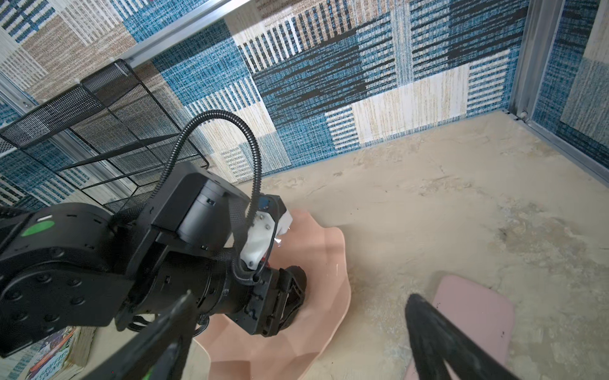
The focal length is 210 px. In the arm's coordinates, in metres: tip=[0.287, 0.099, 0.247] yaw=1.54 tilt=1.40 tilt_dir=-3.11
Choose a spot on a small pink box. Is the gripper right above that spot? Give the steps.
Small pink box: at (474, 315)
Where the gripper would land: below the picture
Gap right in the picture ~ 0.121 m
Gap up in the picture ~ 0.058 m
Picture right, in the arm's axes = (cos(yaw), sin(yaw)) = (cos(1.54), sin(1.54)) = (0.031, 1.000)
Picture up, in the arm's axes = (-sin(yaw), cos(yaw)) = (-1.000, 0.031)
Move = gap right * picture right + gap up * picture up = 0.121 * (0.031, 1.000) + 0.058 * (-1.000, 0.031) = (-0.054, 0.123) m
Goal = tip + move = (0.287, 0.099) + (-0.054, 0.123) = (0.233, 0.222) m
Length of the move = sqrt((-0.054)**2 + 0.123**2) = 0.134 m
Lined up (within 0.02 m)? 0.134 >= 0.02, so no
